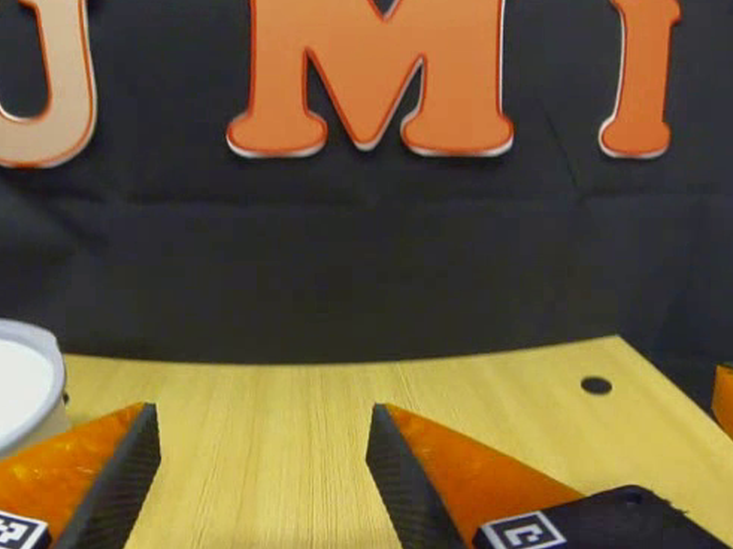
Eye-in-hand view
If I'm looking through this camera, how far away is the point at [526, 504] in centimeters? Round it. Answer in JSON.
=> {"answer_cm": 9}
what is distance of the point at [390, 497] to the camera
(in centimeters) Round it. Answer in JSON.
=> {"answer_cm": 12}
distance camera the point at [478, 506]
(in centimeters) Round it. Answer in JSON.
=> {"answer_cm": 9}
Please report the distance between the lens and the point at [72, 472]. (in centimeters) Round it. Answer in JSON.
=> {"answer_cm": 9}
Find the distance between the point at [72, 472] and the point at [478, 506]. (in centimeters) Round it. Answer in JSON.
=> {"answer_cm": 9}
